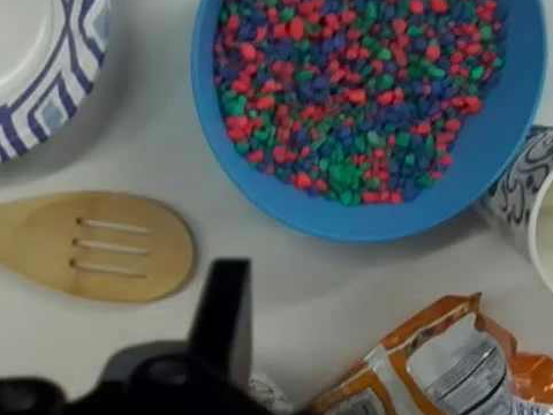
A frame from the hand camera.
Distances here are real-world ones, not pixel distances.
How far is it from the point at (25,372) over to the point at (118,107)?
About 16.1 centimetres
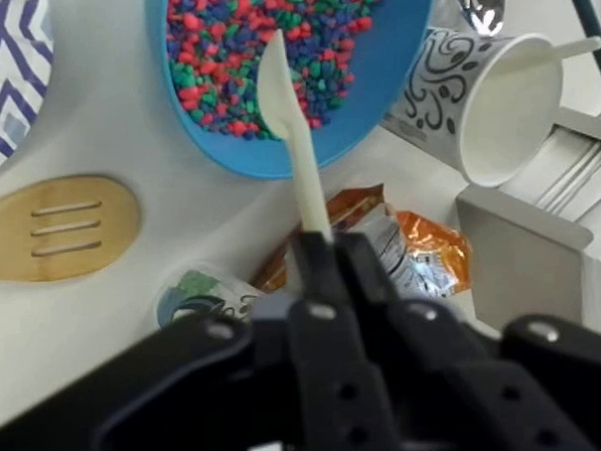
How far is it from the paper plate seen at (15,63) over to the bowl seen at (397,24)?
About 21.7 centimetres
